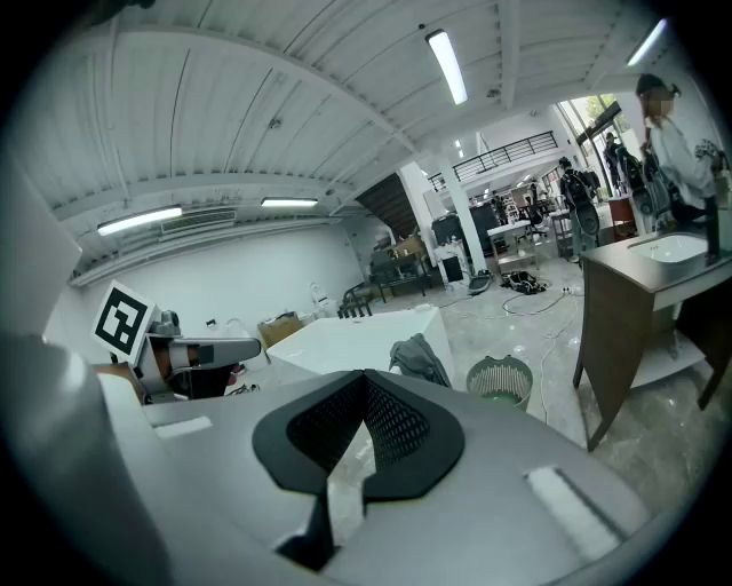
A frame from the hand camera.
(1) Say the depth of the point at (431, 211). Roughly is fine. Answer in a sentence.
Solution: The point at (431, 211) sits about 13 ft away.
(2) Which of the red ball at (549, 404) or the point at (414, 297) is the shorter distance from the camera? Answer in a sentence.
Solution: I don't see any red ball in this image.
